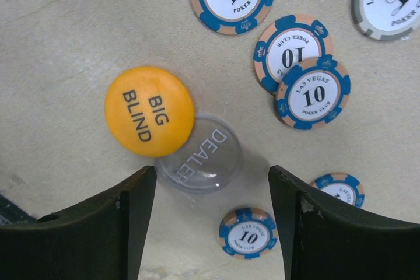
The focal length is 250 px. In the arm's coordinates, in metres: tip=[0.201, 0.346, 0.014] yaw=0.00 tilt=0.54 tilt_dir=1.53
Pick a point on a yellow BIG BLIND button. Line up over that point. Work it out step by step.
Yellow BIG BLIND button: pixel (150, 111)
Where the gripper would land: (211, 168)
Error right in the picture ≈ -0.033 m
Error up in the picture ≈ 0.036 m
Picture right, in the arm's axes = (cos(yaw), sin(yaw)) = (cos(0.00), sin(0.00)) = (1.000, 0.000)
Picture up, in the arm's axes = (-sin(yaw), cos(yaw)) = (0.000, 1.000)
Move = error right × picture right + error up × picture up = -0.033 × (1.000, 0.000) + 0.036 × (0.000, 1.000) = (-0.033, 0.036) m
New position = tip + move = (0.201, 0.346) + (-0.033, 0.036) = (0.168, 0.382) m
Distance to move = √((-0.033)² + 0.036²) = 0.049 m
Already lined up (within 0.02 m)? 0.049 ≥ 0.02, so no
